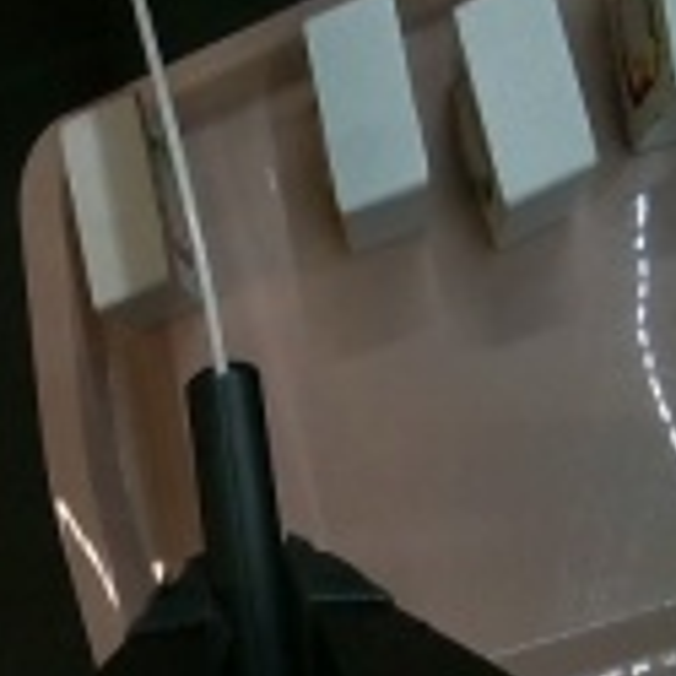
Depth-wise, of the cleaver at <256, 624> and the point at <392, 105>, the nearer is the cleaver at <256, 624>.
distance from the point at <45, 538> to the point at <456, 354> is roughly 4.7 in
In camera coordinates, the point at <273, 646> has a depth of 4.3 in.
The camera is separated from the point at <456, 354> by 8.9 in.
